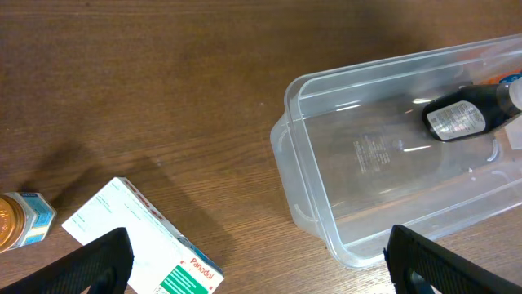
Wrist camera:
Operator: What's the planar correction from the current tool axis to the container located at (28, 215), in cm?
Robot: 16.3 cm left, then 5.1 cm down
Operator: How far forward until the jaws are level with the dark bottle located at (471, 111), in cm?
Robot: approximately 17.0 cm
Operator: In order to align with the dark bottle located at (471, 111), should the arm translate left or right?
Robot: right
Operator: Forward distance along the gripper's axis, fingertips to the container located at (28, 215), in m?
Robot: approximately 0.072 m
